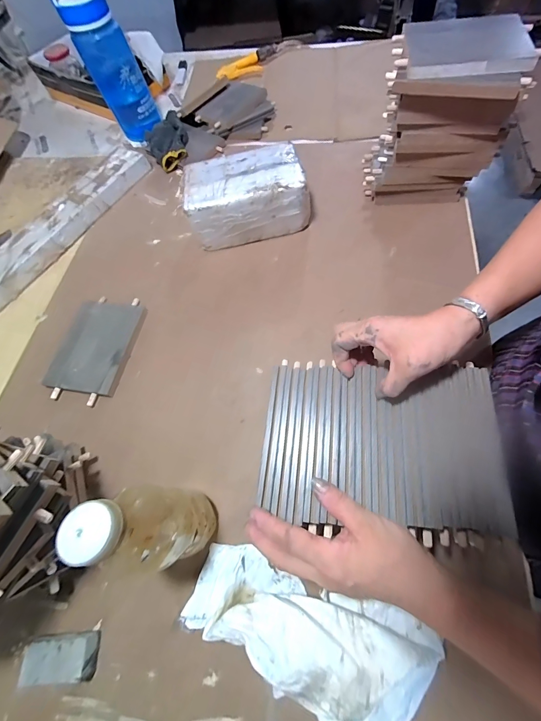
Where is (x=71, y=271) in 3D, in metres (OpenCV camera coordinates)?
(-0.383, -0.182, 0.661)

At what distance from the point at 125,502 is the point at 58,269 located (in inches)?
21.81

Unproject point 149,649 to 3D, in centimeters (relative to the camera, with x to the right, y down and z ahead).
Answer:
(-12.8, 31.5, 40.4)

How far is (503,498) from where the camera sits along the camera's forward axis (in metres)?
0.280

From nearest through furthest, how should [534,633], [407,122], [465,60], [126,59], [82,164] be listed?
1. [534,633]
2. [465,60]
3. [407,122]
4. [126,59]
5. [82,164]

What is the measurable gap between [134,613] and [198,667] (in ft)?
0.313

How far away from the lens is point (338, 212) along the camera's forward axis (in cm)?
59.0

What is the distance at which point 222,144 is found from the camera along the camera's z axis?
0.719 m

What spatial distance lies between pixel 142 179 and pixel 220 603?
780 mm

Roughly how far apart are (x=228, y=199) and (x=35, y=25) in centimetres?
117.5

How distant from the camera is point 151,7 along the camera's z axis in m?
1.346

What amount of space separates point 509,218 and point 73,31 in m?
1.971

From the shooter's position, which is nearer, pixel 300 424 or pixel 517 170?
pixel 300 424

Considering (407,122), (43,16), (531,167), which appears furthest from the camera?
(531,167)

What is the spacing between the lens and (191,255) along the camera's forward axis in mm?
608

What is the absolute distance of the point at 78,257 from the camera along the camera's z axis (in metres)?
0.670

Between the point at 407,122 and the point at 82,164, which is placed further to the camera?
the point at 82,164

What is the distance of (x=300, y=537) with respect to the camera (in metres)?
0.287

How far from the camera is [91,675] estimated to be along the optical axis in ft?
1.325

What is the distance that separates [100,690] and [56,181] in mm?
923

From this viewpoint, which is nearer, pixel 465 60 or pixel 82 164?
pixel 465 60

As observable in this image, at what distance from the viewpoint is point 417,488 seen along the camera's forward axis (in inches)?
11.86

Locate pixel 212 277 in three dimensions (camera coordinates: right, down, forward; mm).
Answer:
(-99, -154, 577)
